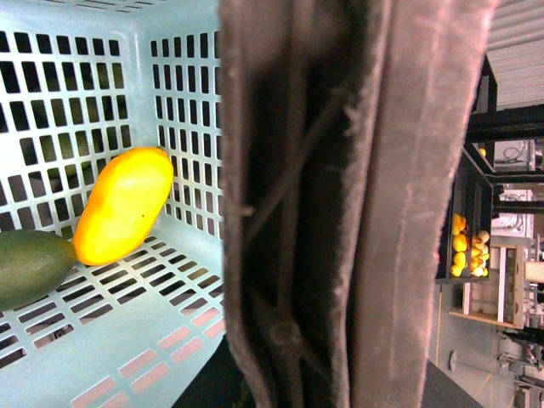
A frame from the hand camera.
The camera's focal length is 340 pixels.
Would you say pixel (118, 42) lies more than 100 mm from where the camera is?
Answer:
Yes
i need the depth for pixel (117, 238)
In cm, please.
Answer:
24 cm
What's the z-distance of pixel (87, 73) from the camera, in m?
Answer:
0.26 m
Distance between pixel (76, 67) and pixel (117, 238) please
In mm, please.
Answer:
138 mm
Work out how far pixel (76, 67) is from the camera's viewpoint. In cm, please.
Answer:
26 cm
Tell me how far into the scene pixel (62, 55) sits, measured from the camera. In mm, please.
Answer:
249 mm
